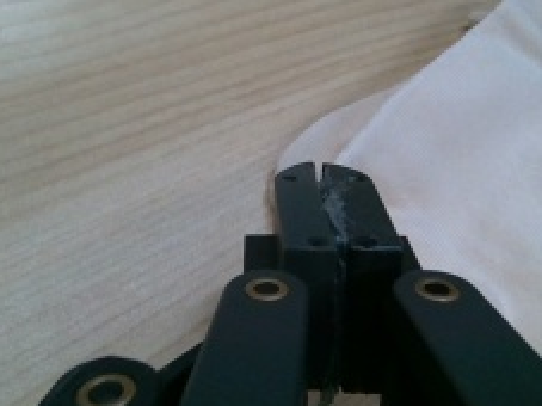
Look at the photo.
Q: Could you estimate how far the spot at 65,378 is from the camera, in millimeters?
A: 60
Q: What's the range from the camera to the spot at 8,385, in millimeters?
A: 89
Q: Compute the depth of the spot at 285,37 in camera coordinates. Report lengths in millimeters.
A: 163
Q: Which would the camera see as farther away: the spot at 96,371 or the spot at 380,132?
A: spot at 380,132
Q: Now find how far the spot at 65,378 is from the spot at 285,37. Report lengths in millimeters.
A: 129
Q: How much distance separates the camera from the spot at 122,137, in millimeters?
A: 123
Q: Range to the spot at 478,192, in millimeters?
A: 141
